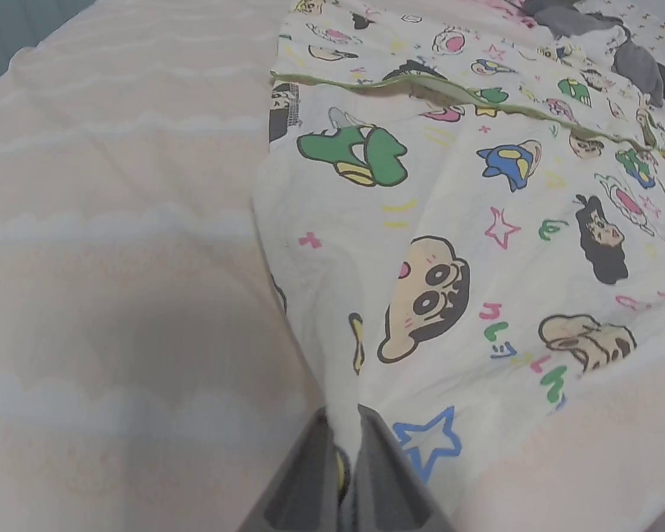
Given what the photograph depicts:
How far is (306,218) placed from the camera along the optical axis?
0.117m

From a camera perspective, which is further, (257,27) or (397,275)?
(257,27)

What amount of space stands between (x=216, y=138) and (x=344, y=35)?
0.194 metres

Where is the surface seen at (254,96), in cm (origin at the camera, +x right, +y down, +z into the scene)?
(-5.2, -11.1, 18.4)

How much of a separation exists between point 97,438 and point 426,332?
115mm

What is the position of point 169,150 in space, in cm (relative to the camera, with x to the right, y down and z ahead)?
(-8.8, -6.1, 14.9)

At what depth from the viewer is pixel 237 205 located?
0.133 metres

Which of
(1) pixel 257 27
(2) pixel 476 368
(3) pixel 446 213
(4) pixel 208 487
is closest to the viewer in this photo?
(4) pixel 208 487

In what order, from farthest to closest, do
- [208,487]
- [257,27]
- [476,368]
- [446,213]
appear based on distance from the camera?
[257,27] → [446,213] → [476,368] → [208,487]

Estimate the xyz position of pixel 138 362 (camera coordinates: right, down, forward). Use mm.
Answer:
(-66, 33, 93)

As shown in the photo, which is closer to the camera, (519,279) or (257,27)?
(519,279)

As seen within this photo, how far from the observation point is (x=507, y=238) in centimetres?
12.6

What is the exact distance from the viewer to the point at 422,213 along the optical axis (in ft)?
0.417

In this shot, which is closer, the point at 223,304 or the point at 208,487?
the point at 208,487

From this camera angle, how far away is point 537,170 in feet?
0.512

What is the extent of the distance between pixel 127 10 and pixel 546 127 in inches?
21.66

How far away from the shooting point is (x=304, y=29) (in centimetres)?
24.5

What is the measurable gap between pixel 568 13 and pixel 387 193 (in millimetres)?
684

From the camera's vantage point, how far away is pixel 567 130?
0.621 feet

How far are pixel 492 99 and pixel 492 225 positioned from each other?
0.126m

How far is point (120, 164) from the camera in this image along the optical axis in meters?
0.141

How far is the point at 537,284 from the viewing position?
0.116 metres

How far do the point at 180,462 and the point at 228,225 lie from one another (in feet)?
0.295
